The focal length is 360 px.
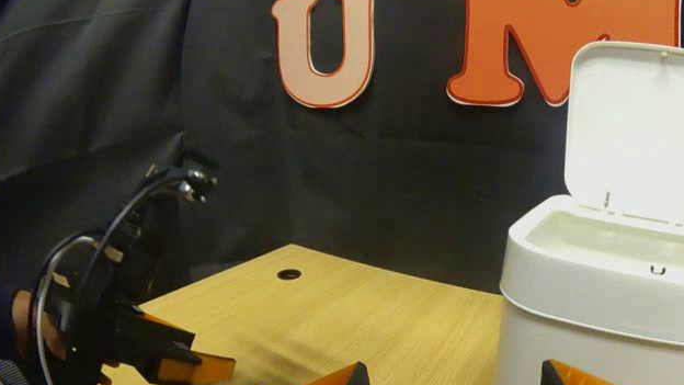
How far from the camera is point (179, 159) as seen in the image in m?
0.82

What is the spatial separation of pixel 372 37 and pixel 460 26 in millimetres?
150

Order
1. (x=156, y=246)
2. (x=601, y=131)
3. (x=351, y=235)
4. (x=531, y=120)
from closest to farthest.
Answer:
(x=601, y=131)
(x=531, y=120)
(x=351, y=235)
(x=156, y=246)

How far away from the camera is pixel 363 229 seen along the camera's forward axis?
2.249 feet

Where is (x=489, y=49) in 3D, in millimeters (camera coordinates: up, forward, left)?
(222, 407, -180)

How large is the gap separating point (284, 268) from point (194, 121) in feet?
1.48

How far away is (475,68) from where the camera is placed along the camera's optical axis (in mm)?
430

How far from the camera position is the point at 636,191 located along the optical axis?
0.785 ft

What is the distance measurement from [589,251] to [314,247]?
24.05 inches

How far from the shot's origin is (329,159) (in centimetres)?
67.5

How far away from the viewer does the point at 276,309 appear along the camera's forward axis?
0.56 meters

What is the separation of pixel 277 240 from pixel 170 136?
15.72 inches

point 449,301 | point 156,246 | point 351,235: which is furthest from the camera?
point 156,246

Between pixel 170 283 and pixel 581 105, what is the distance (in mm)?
955

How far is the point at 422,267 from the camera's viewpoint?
0.63 metres

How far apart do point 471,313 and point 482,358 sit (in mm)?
118

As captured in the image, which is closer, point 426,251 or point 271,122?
point 426,251

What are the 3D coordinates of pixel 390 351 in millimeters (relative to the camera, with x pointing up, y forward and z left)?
(-242, 430, -54)

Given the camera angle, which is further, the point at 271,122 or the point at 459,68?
the point at 271,122

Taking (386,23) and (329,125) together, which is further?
(329,125)

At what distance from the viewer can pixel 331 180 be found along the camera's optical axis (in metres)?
0.69

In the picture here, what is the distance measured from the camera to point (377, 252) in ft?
2.25

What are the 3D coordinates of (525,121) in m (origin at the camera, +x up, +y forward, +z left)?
(0.113, 0.414, -0.236)
